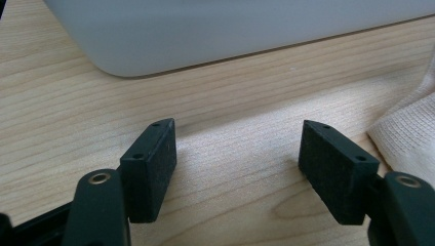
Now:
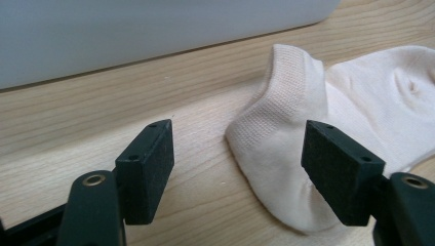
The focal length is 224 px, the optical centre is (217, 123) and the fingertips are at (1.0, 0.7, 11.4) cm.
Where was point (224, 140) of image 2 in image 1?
[365, 140]
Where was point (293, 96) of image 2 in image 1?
out of view
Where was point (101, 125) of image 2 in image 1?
[234, 113]
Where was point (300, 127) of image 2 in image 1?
out of view
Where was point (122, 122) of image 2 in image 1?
[255, 112]
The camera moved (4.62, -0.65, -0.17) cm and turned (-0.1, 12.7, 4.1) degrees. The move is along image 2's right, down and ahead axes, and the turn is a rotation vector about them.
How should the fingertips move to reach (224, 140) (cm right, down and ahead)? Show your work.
Same point in image 1: (365, 140)
Lens distortion: small
Corrected for the turn = (365, 140) rotated by (0.1, -12.7, -4.1) degrees = (303, 130)
Disparity in x = 303 − 224 = 79 px
Pixels from centre = 303 − 217 = 86 px
Depth = (focal length × move right − pixels from centre × move ahead) / disparity = (224 × 4.62 − 86 × (-0.17)) / 79 = (1034.88 − (-14.62)) / 79 = 1049.5 / 79 = 13.3 cm
Right of the camera = (x − centre x) × depth / focal length = (224 − 217) × 13.3 / 224 = 0.4 cm
Down from the camera = (y − centre y) × depth / focal length = (140 − 123) × 13.3 / 224 = 1.0 cm
Offset = (right, down, depth) − fingertips = (0.4, 1.0, 13.3) − (1.0, 0.7, 11.4) = (-0.6, 0.3, 1.9) cm
Is that point where the fingertips would close? no
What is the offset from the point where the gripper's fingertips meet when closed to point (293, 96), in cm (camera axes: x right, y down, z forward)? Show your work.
Same point in image 1: out of view, so can't triangulate
Depth ≈ 12.4 cm
Right of the camera = (x − centre x) × depth / focal length = (293 − 217) × 12.4 / 224 = 4.2 cm
Down from the camera = (y − centre y) × depth / focal length = (96 − 123) × 12.4 / 224 = -1.5 cm
Offset = (right, down, depth) − fingertips = (4.2, -1.5, 12.4) − (1.0, 0.7, 11.4) = (3.2, -2.2, 1.0) cm
Is that point where the fingertips would close? no
